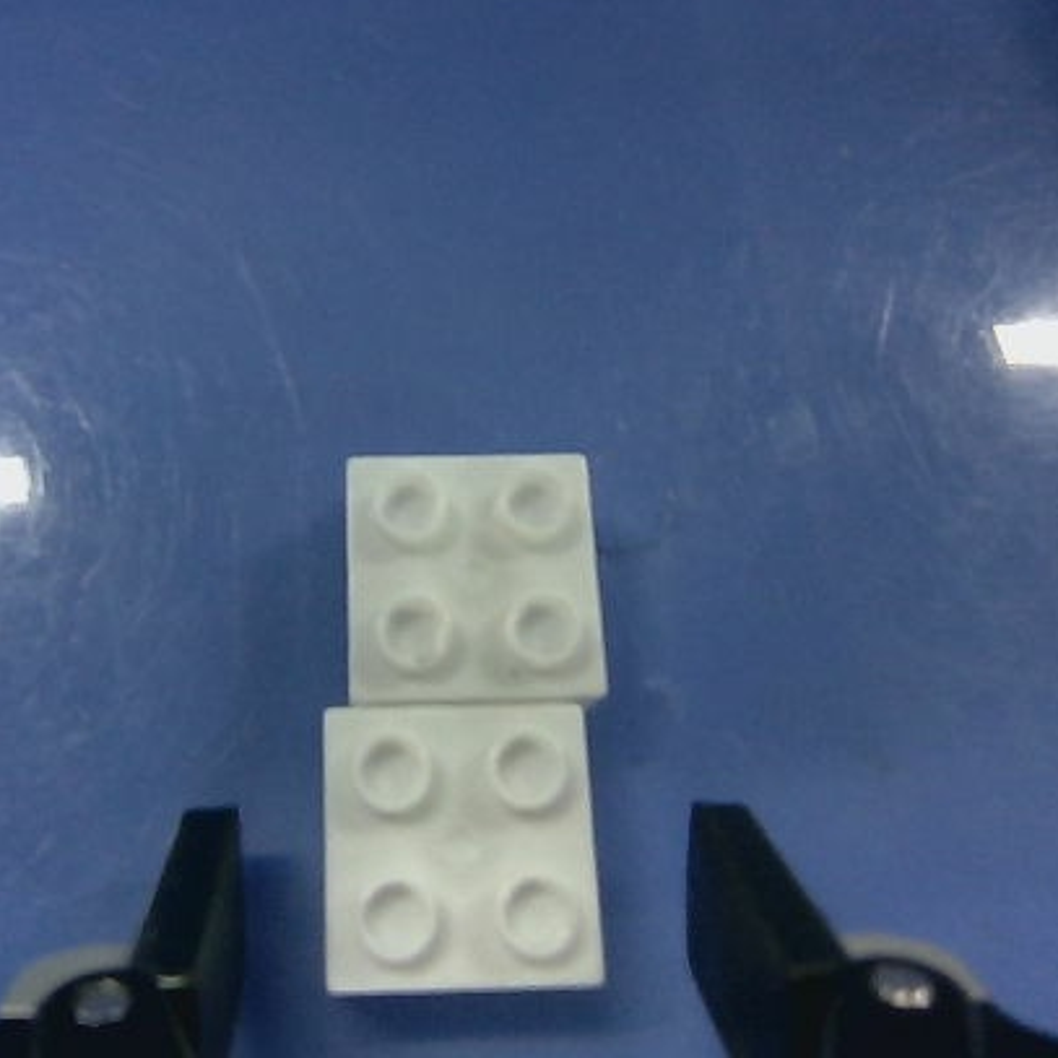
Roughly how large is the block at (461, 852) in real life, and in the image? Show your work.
Physical size ≈ 3.2 cm
Edge pixels: (458, 707), (465, 988)
Apparent size = sqrt((465 - 458)^2 + (988 - 707)^2) = 281 px
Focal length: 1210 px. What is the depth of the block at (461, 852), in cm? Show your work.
Depth = focal length * physical size / apparent size = 1210 * 3.2 / 281 = 13.8 cm
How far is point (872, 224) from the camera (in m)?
0.198
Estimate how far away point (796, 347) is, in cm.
19.0
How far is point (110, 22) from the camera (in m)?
0.210
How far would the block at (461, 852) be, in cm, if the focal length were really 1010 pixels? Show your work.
Depth = focal length * physical size / apparent size = 1010 * 3.2 / 281 = 11.5 cm
